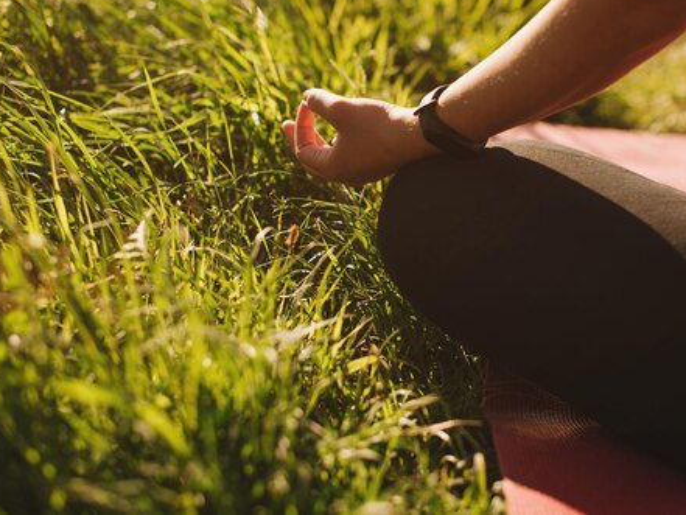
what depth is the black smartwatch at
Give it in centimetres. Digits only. 112.9
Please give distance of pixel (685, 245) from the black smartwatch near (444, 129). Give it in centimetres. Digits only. 20.7
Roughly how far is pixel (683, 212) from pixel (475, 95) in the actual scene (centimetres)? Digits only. 17.8
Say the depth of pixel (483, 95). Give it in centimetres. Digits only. 109.9
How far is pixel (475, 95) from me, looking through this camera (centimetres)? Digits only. 110.3
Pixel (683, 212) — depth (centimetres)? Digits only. 107.8
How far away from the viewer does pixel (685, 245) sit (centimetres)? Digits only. 105.0
